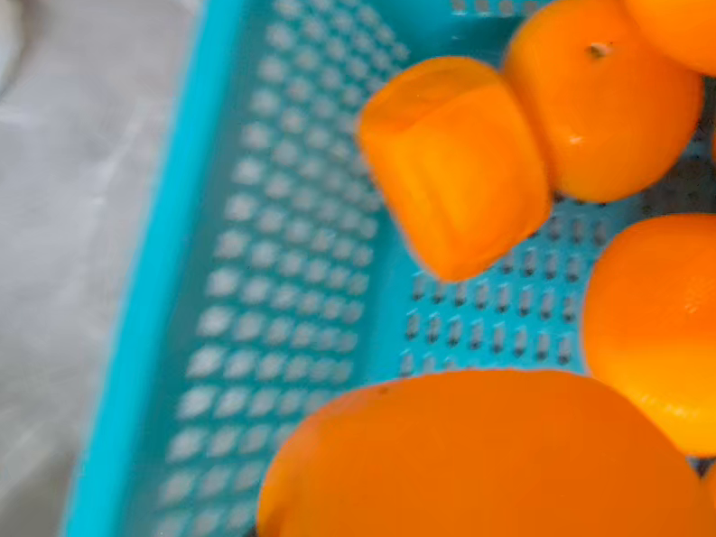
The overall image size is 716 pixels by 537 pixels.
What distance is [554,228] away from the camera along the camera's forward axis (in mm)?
242

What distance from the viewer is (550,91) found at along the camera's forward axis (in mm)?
201

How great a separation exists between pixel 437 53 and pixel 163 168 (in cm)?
14.1

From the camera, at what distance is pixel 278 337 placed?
21.2 cm

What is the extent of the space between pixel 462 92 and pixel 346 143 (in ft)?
0.179

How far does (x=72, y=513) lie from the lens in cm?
17.2

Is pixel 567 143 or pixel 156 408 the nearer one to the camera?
pixel 156 408

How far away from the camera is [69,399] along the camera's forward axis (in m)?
0.303

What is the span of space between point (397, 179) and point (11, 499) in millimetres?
222

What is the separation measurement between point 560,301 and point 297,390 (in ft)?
0.343

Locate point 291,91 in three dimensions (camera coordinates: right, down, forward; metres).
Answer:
(-0.020, -0.055, 0.204)

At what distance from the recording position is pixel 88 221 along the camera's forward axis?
317 millimetres

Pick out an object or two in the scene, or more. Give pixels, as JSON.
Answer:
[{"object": "basket orange", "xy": [498, 467]}]

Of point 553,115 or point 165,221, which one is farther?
point 553,115

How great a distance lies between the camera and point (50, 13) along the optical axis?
1.142 feet

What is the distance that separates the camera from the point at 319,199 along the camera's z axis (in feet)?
0.734

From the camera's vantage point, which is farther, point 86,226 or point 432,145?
point 86,226

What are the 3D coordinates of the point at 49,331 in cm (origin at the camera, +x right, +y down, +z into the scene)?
(-13.4, 2.4, 31.2)
